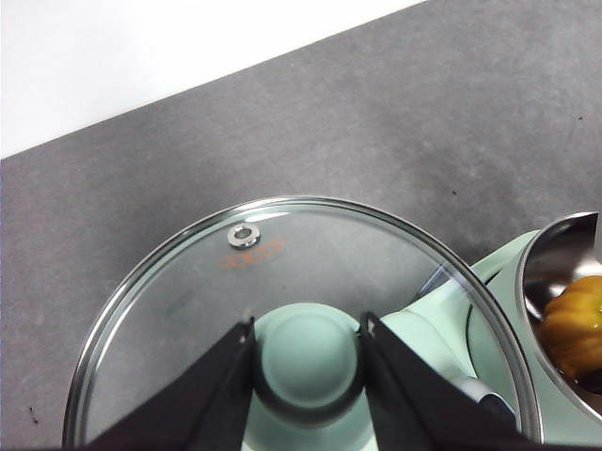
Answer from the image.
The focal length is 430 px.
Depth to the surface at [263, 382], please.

10.4 centimeters

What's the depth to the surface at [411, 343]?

30.3 centimeters

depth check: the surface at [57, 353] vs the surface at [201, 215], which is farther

the surface at [201, 215]

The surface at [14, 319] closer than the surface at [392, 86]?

yes

